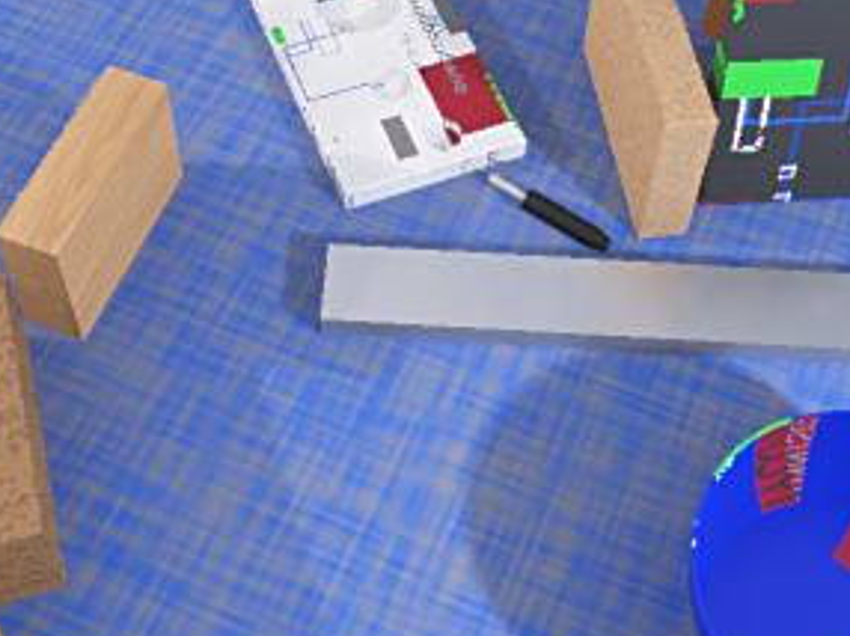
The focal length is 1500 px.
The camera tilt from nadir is 32 degrees.
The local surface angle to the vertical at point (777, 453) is 10 degrees.
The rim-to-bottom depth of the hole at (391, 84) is 0.3cm.
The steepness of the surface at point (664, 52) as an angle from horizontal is 0 degrees.
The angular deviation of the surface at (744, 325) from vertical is 90 degrees.
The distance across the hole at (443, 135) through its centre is 1.6cm.
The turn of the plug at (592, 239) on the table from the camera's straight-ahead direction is 56 degrees.
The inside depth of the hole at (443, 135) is 0.5cm.
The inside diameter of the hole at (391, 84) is 1.7cm.
